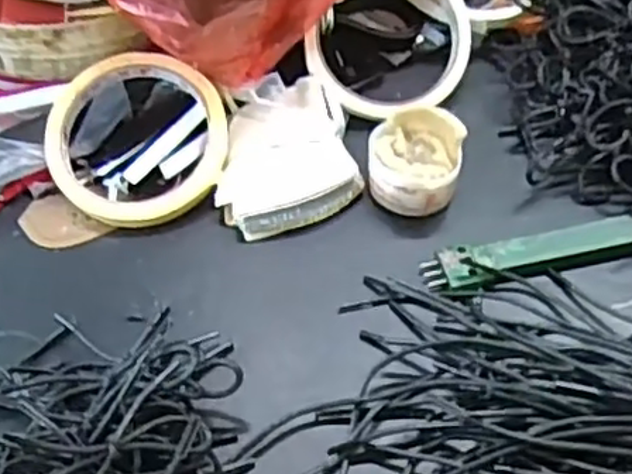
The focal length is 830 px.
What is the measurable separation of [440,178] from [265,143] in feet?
0.309

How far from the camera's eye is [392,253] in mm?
409

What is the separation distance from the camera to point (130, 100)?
441 mm

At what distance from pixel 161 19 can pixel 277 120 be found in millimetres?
78

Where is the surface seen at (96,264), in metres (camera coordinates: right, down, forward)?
(-0.110, 0.014, 0.409)

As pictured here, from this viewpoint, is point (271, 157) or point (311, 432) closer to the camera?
point (311, 432)

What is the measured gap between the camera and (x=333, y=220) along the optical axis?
42.5 centimetres

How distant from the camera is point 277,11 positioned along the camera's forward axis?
1.412 ft

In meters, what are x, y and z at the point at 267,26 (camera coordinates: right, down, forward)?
(-0.025, -0.109, 0.434)

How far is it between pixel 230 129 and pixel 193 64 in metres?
0.038

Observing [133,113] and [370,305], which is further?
[133,113]

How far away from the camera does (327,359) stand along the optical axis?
0.371m

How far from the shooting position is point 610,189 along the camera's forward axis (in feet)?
1.403

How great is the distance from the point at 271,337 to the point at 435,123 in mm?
135

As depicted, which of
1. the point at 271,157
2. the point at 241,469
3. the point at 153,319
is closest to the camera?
the point at 241,469

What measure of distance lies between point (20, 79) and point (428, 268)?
0.247m

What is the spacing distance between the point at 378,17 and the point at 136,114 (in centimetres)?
15.9

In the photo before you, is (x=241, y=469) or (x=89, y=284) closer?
(x=241, y=469)

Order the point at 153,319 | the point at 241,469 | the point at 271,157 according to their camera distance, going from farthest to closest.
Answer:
the point at 271,157 → the point at 153,319 → the point at 241,469

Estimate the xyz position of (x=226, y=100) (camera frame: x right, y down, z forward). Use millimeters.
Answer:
(-48, -72, 444)

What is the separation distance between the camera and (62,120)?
42.9 cm

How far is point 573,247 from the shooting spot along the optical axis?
0.402 meters

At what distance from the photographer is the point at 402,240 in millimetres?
418
